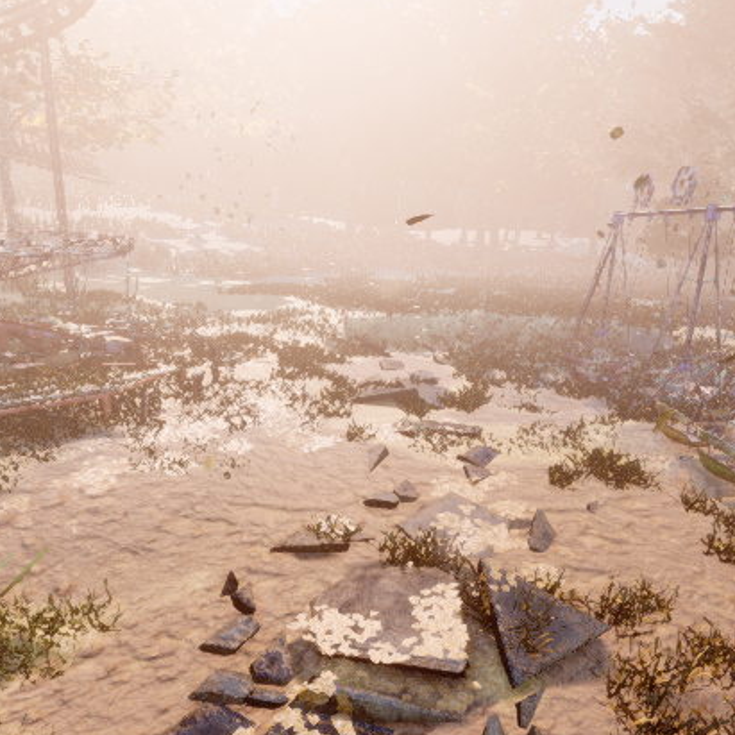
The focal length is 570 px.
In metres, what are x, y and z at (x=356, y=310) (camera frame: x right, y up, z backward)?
(-0.42, 2.88, -29.86)

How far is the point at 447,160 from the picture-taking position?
6313 centimetres

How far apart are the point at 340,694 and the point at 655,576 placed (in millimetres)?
5453

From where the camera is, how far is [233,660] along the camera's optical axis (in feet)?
22.3

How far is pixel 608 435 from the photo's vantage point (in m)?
15.1

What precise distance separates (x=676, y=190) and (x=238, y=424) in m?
14.5

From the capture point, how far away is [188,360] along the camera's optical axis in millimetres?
20420

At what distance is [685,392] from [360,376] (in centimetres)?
1124

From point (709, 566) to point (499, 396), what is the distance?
1030cm

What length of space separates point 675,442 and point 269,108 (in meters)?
59.8

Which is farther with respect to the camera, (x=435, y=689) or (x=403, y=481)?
(x=403, y=481)

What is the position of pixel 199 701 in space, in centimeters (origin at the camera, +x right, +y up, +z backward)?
(-179, -362, -621)

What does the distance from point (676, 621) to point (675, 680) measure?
1.24 metres

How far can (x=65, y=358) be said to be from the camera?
16.2 meters

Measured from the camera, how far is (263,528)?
9850 mm

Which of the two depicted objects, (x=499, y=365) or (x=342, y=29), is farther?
(x=342, y=29)

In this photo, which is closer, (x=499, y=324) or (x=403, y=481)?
(x=403, y=481)

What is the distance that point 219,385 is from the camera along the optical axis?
1739cm

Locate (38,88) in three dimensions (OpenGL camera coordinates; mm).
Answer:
(-16687, 14223, -32001)

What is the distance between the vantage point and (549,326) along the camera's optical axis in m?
29.4

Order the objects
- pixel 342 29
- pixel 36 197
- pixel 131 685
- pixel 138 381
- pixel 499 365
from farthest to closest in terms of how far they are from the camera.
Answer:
pixel 342 29 > pixel 36 197 > pixel 499 365 > pixel 138 381 > pixel 131 685

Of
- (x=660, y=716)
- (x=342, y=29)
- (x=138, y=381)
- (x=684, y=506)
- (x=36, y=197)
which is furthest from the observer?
(x=342, y=29)

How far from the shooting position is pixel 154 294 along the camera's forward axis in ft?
108
